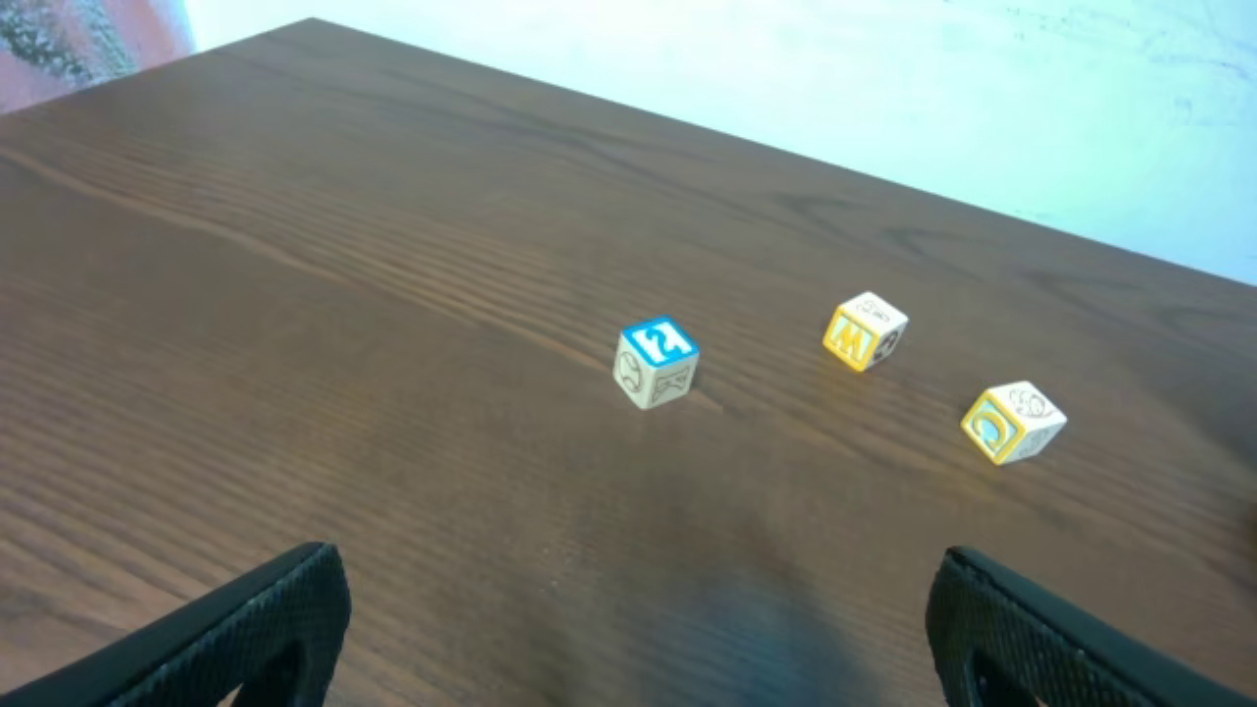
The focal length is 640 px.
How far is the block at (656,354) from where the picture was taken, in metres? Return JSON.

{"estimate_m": 0.303}

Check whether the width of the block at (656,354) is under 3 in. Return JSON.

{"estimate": true}

